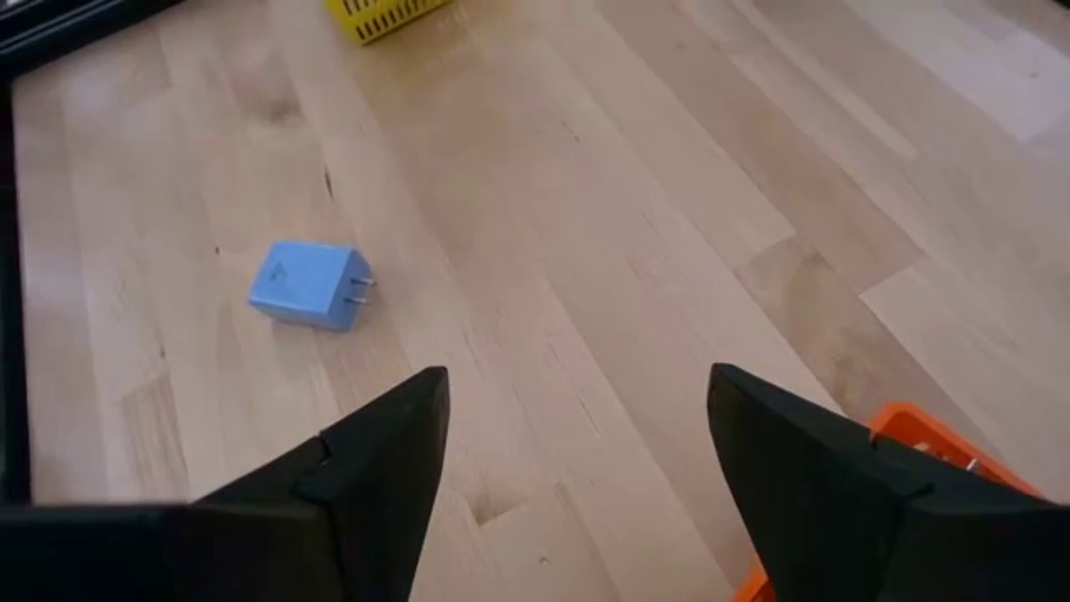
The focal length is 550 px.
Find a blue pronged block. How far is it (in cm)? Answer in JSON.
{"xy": [313, 276], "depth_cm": 31.7}
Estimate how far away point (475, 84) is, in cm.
40.1
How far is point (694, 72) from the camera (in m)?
0.374
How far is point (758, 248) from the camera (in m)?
0.313
